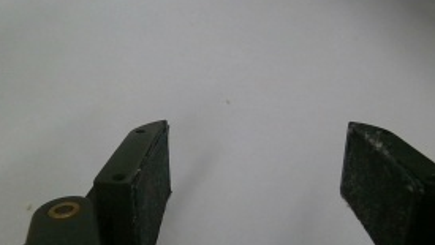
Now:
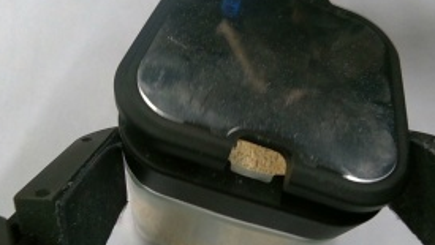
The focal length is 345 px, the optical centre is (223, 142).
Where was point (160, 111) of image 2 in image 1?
out of view
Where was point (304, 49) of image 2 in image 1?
out of view
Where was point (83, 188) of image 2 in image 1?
on the gripper
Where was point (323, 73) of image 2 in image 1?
out of view
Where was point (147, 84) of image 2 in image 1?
out of view
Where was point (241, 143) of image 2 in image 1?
out of view
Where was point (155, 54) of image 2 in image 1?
out of view
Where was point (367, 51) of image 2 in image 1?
out of view
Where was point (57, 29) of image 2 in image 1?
out of view
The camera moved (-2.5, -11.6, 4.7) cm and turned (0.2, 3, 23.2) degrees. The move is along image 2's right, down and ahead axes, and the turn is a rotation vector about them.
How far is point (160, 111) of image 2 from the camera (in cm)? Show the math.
Match in image 1: out of view, so can't triangulate
Depth ~ 7.2 cm
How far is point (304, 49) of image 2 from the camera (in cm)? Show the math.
Match in image 1: out of view, so can't triangulate
Depth ~ 8.9 cm
